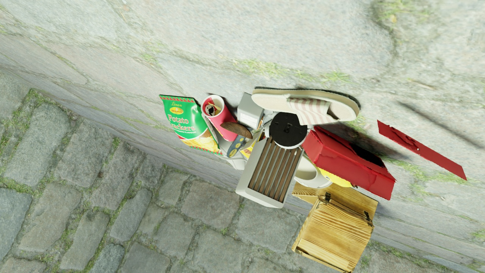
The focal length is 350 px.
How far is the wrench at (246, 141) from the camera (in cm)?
114.3
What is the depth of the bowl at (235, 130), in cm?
100.5
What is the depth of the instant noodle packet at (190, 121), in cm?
124.5
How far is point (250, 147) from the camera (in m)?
1.129
